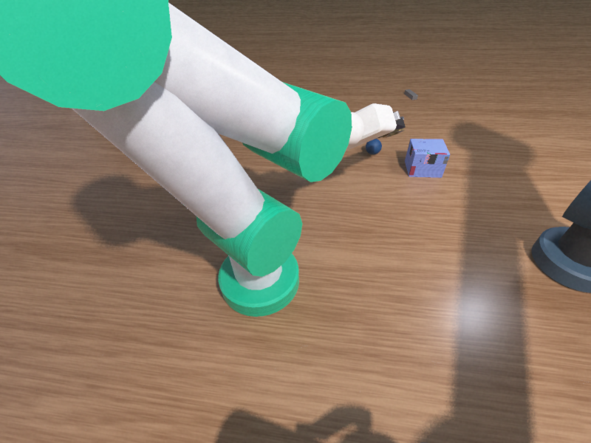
How far from the camera would you say the box at pixel (426, 158) is? Maybe 67.3 centimeters.
Work out how far point (214, 238) is from the camera's viewpoint. Depth: 40.2 centimeters.
From this vantage point, how far off is the ball at pixel (374, 146)? The camera is 75.4 centimeters from the ball at pixel (374, 146).
Which has the larger distance to the camera, point (243, 314) or point (10, 87)? The farther one is point (10, 87).
Taking depth into account, what's the distance between the box at pixel (426, 158) and the ball at pixel (374, 146)? roughly 13.2 centimeters
How far off is point (278, 272) from whoever took this picture? That's 46.9 centimeters.
